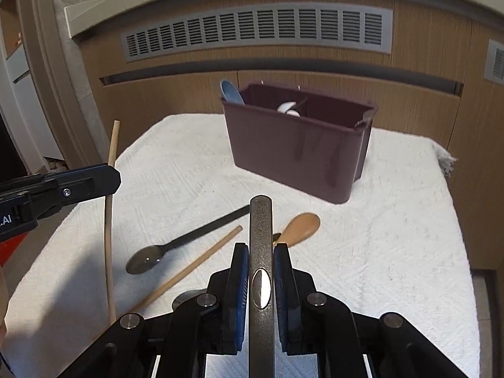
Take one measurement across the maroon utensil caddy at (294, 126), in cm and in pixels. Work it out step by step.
Physical size ≈ 12.7 cm
Edge pixels: (281, 183), (303, 90)
Size in pixels = √((303 - 281)² + (183 - 90)²) = 96 px
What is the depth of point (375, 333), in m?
0.064
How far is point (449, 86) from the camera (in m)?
0.334
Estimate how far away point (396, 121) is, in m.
0.414
